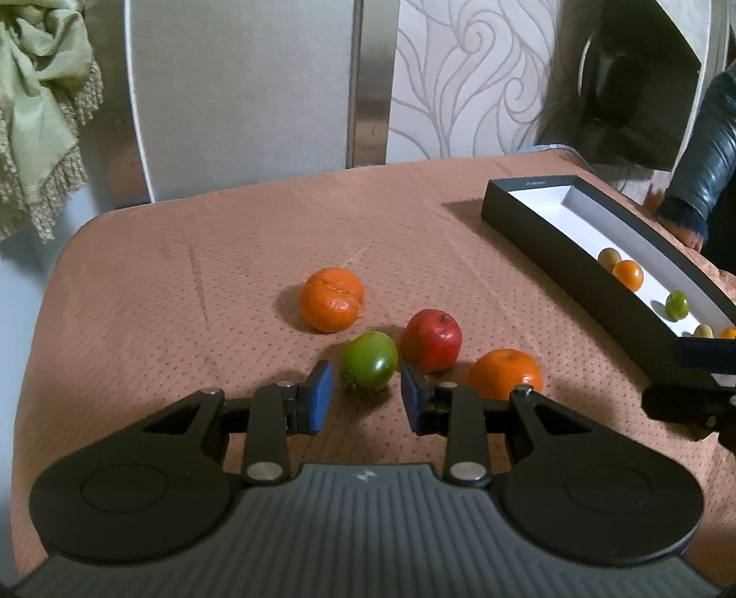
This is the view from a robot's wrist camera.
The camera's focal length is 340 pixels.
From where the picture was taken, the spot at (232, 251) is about 26cm away.
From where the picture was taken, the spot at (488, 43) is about 48cm away.
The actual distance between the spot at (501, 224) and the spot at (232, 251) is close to 24cm.
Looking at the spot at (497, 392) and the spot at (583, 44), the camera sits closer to the spot at (497, 392).
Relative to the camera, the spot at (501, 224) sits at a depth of 31cm.
